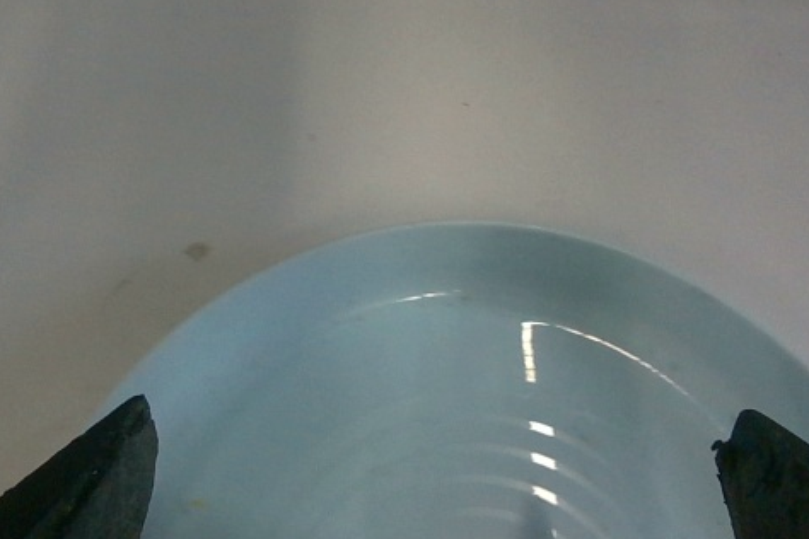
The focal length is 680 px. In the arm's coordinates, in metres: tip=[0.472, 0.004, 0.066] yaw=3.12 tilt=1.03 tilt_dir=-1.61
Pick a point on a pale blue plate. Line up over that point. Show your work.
Pale blue plate: at (408, 398)
Where the gripper would land: (408, 490)
Gap right in the image ≈ 0.000 m
Gap up in the image ≈ 0.021 m
Image right, in the arm's axes = (cos(yaw), sin(yaw)) = (cos(3.12), sin(3.12)) = (-1.000, 0.022)
Image up, in the arm's axes = (-sin(yaw), cos(yaw)) = (-0.022, -1.000)
Move = gap right × image right + gap up × image up = 0.000 × (-1.000, 0.022) + 0.021 × (-0.022, -1.000) = (0.000, -0.021) m
Target = tip + move = (0.472, 0.004) + (0.000, -0.021) = (0.472, -0.017) m
Distance to move = √(0.000² + (-0.021)²) = 0.021 m
Lined up before moving (within 0.02 m)? 0.021 ≥ 0.02, so no
